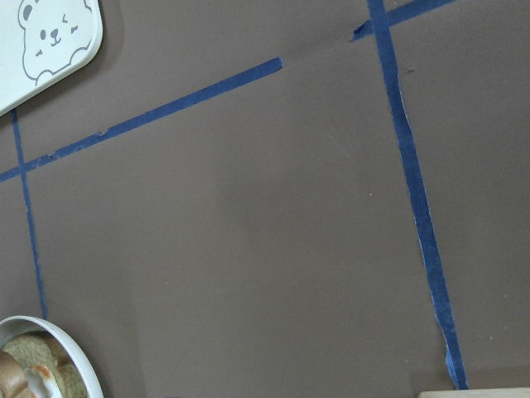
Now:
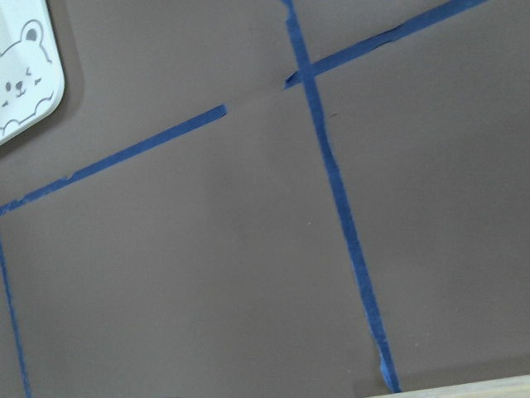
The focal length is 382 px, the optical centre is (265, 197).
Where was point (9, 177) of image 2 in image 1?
[41, 130]
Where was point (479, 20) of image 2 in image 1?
out of view
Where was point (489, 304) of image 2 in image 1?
out of view
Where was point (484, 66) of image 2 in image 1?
out of view
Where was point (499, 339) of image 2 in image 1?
out of view
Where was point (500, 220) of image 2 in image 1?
out of view
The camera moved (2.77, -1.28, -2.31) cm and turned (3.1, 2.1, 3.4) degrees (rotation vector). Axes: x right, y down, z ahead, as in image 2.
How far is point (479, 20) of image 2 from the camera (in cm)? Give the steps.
Same point in image 1: out of view, so can't triangulate
Depth ~ 24.2 cm
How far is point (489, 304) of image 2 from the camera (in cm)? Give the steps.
Same point in image 1: out of view, so can't triangulate
Depth ~ 24.4 cm
